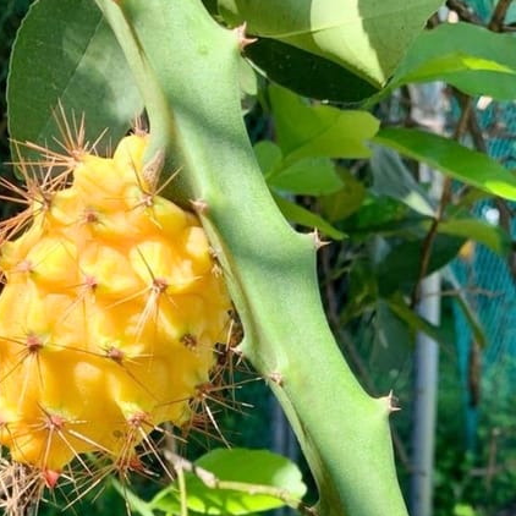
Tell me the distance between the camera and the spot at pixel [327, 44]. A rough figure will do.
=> 0.53 m
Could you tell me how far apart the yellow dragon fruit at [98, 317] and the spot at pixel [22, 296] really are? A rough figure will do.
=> 0.03 m
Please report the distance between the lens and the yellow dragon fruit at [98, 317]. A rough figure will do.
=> 0.47 m
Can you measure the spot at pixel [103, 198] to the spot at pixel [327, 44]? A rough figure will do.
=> 0.09 m
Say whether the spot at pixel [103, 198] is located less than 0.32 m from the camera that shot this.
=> no
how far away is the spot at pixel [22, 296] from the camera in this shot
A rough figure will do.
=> 0.49 m
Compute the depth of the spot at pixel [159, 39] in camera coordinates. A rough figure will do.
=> 0.46 m
